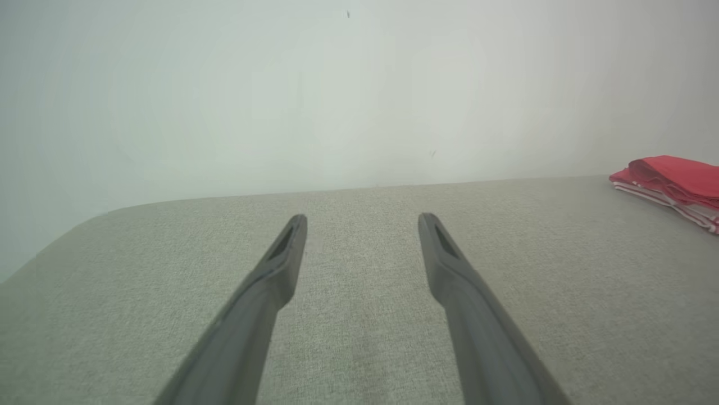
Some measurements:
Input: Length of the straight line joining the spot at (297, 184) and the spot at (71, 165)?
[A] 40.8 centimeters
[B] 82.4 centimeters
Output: [A] 40.8 centimeters
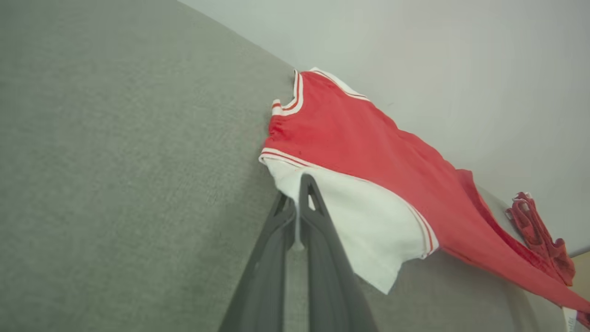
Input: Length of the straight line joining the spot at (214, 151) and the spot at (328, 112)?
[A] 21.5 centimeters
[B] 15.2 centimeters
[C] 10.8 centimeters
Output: [B] 15.2 centimeters
